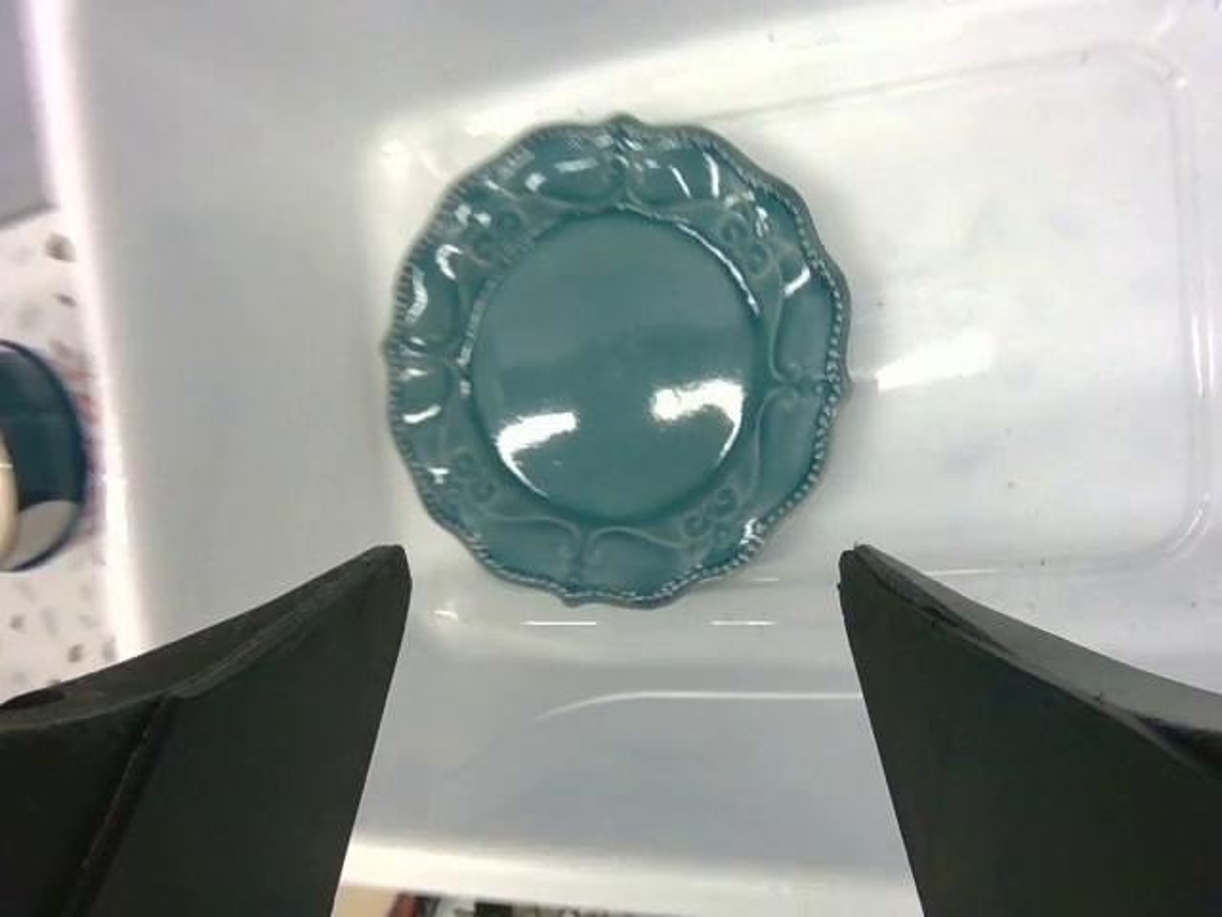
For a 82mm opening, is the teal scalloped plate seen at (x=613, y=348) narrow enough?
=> No.
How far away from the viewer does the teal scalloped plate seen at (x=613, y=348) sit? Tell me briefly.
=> From the lens, the teal scalloped plate seen at (x=613, y=348) is about 33.2cm away.
